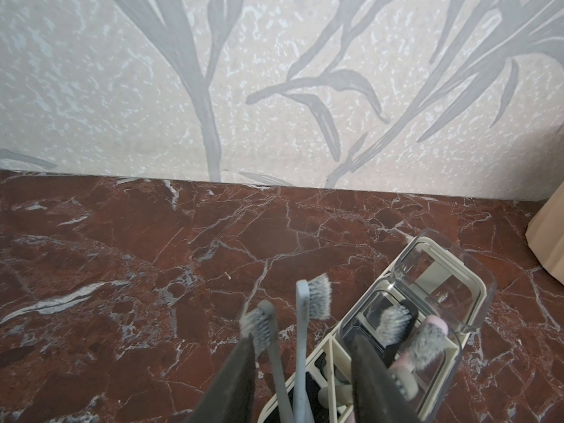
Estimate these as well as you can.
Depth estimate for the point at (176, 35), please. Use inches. The camera is 11.7 inches from the point at (176, 35).
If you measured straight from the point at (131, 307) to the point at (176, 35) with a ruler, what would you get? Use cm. Roughly 29.4 centimetres.
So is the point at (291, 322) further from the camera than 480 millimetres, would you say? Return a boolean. False
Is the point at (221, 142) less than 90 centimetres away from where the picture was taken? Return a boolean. True
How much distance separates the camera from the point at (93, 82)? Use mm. 334 millimetres.
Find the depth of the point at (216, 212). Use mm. It's 384 millimetres away.
